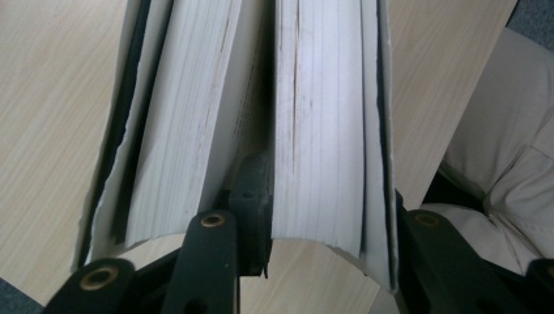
What's the additional depth of the point at [529, 181] compared with the point at [82, 168] (inches)? Digits only.
Answer: 1.7
What is the direct line distance between the point at [285, 245] and the point at [62, 121] (inches)? Digits only.
Answer: 10.2
Estimate the distance that separates the point at [82, 168] and the point at [529, 181]. Answer in inches. Digits only.
Answer: 19.1
In the actual world, the point at [169, 250] is how far from the point at [228, 15] (inches)? Digits only.
Answer: 9.3
Estimate the camera's range to the point at [62, 121]. Answer in inches. Digits only.
Answer: 11.3
